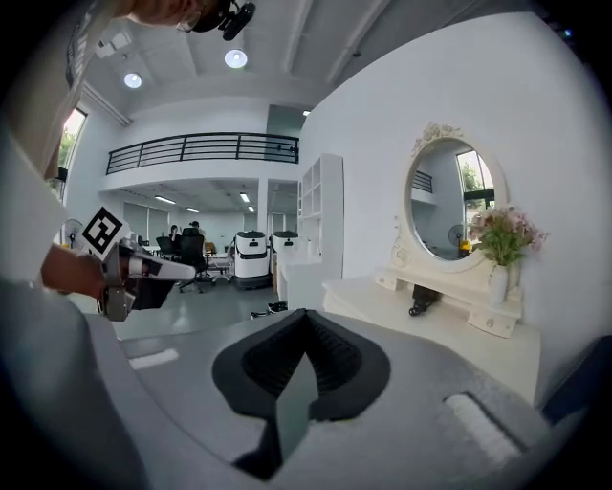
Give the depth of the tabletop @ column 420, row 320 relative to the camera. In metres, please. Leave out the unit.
0.403
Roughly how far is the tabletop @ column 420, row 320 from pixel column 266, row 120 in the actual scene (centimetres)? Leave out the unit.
456.0
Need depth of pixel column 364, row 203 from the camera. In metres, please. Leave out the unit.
1.110
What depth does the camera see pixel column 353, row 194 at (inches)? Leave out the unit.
49.9
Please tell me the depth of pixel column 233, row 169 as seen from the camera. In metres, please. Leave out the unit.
2.924
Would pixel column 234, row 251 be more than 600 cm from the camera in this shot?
No
